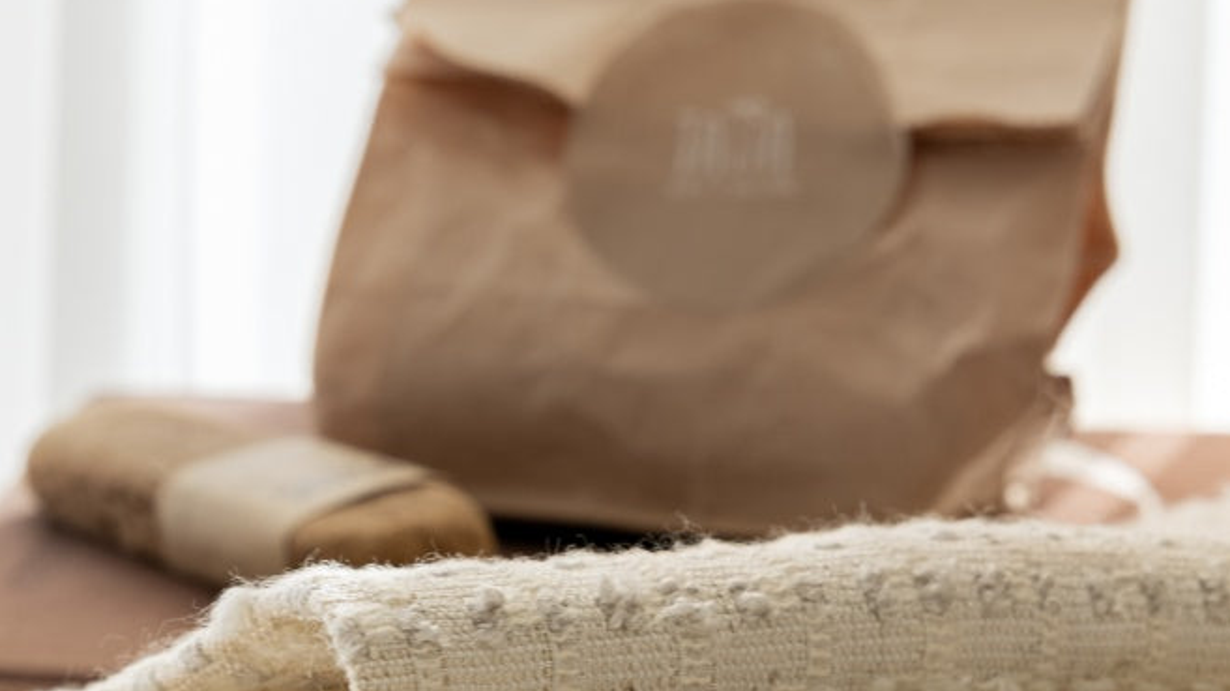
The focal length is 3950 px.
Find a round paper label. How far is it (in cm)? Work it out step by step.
Position in the image: (734, 150)
Opposite edges: (573, 218), (882, 87)
Span in pixels = sqrt((882 - 573)^2 + (218 - 87)^2) = 336 px
True span: about 5.4 cm
Distance from the camera = focal length * true span / span in pixels = 3950 * 5.4 / 336 = 63.5 cm
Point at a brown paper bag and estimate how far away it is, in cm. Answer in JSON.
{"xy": [744, 158], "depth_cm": 63.0}
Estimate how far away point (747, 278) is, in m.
0.623
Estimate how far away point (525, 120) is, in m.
0.652
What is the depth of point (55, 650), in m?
0.544
